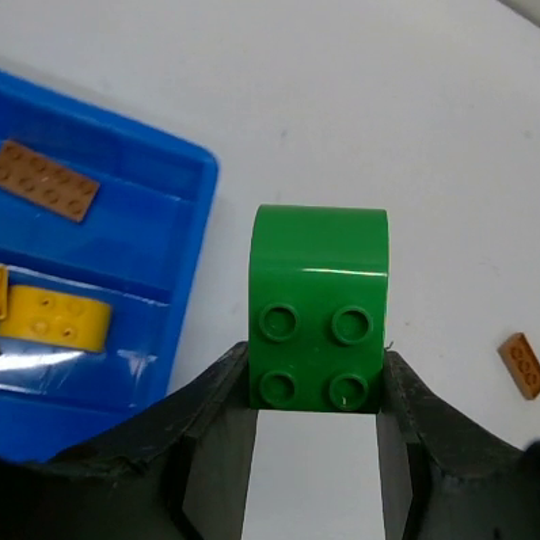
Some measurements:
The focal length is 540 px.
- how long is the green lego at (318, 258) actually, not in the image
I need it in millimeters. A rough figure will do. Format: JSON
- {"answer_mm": 49}
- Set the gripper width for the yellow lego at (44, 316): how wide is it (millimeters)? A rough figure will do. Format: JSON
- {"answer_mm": 31}
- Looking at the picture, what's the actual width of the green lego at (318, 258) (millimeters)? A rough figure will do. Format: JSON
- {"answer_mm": 31}
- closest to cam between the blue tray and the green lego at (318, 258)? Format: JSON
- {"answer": "green lego"}
